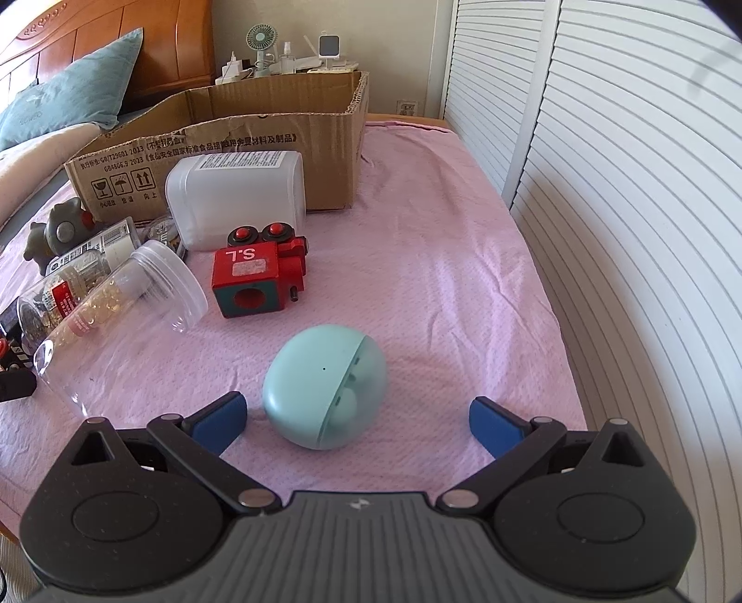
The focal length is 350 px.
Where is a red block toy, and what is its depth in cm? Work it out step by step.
Location: (259, 273)
Edges: (212, 274), (305, 264)
Size in the image = √((305 − 212)² + (274 − 264)²) = 94 px
True size ≈ 5.0 cm
Distance from the camera = focal length × true size / size in the image = 350 × 5.0 / 94 = 18.6 cm
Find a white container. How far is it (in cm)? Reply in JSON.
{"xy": [217, 193], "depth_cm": 18.6}
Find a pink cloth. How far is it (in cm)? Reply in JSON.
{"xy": [426, 266], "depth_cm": 21.6}
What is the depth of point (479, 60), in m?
0.733
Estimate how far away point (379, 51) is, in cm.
101.1
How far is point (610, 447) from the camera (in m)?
0.069
